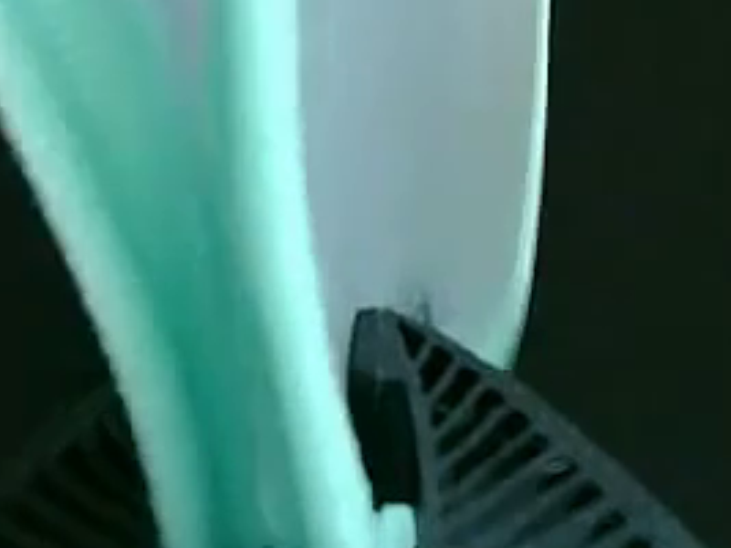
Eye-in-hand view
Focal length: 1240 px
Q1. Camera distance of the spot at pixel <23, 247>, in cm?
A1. ~32 cm

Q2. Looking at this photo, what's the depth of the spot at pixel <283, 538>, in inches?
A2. ~4 in

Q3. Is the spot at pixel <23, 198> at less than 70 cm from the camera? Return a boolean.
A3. true

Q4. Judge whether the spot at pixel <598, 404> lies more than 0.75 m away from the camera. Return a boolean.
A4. false

